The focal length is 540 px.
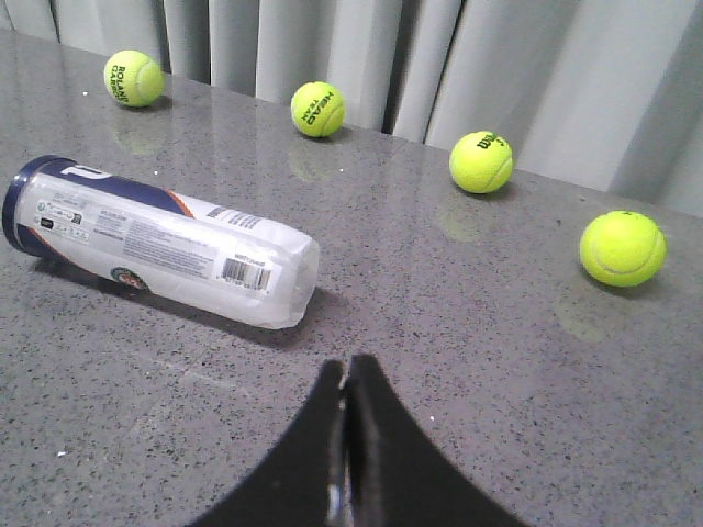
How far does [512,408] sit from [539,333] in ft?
0.284

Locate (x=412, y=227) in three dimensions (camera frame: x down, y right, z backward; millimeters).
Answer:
(-22, 63, -526)

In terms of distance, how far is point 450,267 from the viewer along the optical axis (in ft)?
1.565

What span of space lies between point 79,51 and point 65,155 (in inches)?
14.27

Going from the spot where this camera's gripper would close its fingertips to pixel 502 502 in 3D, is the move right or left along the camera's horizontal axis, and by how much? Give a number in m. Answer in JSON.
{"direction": "right", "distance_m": 0.081}

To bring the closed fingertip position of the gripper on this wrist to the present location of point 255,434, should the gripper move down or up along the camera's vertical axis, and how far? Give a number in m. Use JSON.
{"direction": "down", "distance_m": 0.074}

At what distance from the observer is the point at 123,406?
12.55 inches

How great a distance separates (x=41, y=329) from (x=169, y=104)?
42.1 cm

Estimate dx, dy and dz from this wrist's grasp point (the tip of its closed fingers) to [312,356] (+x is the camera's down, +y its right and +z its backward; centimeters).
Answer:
(4.0, -2.7, -25.3)

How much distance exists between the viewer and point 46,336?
1.169 ft

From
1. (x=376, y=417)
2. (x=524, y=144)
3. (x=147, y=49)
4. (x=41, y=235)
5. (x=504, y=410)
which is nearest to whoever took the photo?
(x=376, y=417)

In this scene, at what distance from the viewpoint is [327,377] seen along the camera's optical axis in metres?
0.102

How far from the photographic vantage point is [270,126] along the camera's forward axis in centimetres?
68.6

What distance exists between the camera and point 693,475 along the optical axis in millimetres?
326

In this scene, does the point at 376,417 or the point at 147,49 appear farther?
the point at 147,49

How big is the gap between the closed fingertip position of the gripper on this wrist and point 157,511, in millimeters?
208

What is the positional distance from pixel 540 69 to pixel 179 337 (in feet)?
1.704

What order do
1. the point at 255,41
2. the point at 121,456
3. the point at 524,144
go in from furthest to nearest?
the point at 255,41
the point at 524,144
the point at 121,456

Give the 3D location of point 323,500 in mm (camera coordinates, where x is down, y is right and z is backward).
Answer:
(30, -3, -65)

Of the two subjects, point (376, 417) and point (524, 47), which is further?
point (524, 47)

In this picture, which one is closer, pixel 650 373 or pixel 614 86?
pixel 650 373

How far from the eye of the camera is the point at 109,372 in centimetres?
33.8

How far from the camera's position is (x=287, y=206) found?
0.531 meters

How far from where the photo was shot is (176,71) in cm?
81.5

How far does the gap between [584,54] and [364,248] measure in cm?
35.7

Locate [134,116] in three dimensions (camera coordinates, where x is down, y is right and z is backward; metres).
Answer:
(-0.163, -0.259, -0.662)

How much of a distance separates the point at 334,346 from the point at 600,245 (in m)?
0.245
